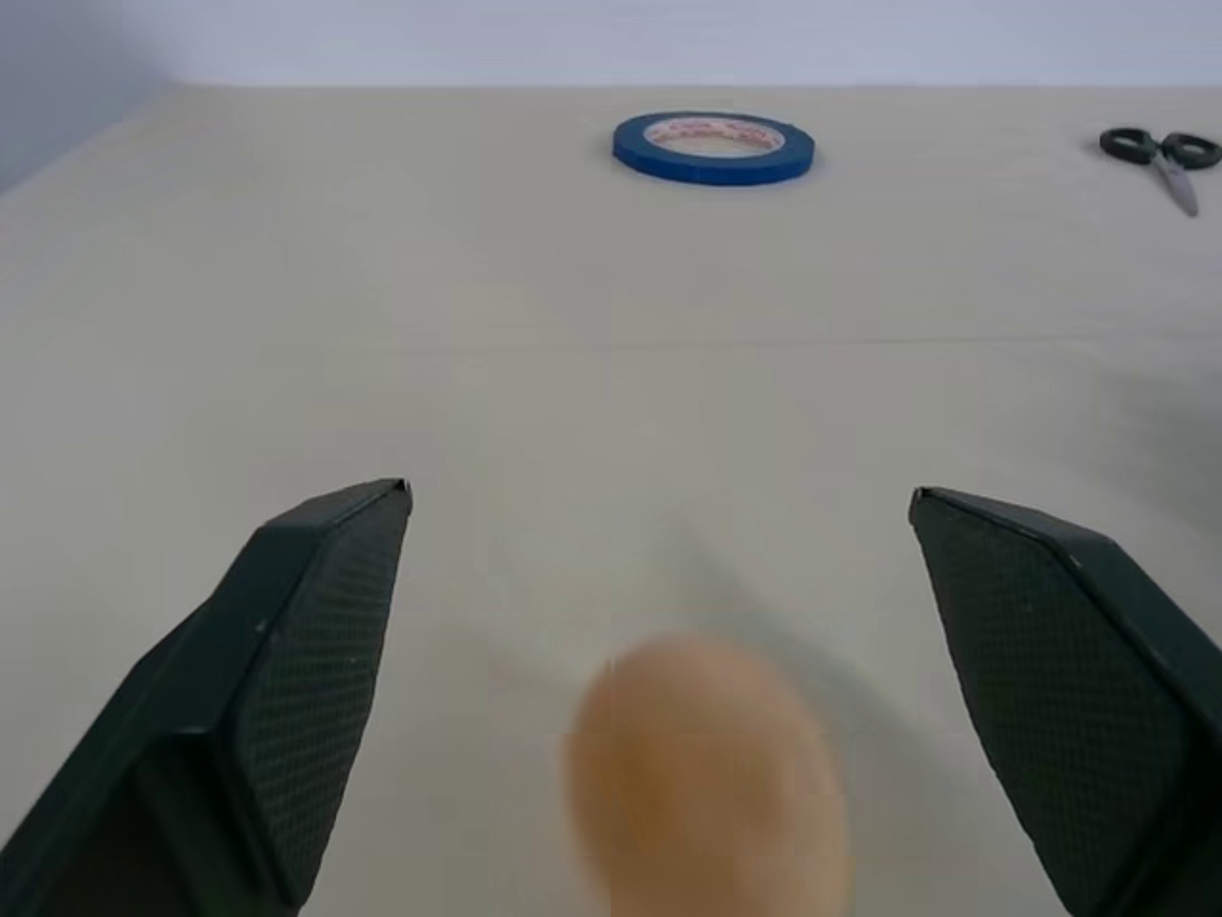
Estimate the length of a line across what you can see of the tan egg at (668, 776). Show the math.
Actual size ≈ 4.0 cm
Opposite edges: (566, 776), (837, 776)
Size in pixels = 837 − 566 = 271 px
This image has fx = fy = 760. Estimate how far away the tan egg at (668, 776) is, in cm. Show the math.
Distance = focal length × actual size ÷ size in pixels = 760 × 4.0 ÷ 271 = 11.2 cm
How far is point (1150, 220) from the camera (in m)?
0.366
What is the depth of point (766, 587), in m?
0.156
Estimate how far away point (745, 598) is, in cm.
15.3
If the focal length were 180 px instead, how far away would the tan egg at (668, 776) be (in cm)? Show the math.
Distance = focal length × actual size ÷ size in pixels = 180 × 4.0 ÷ 271 = 2.7 cm
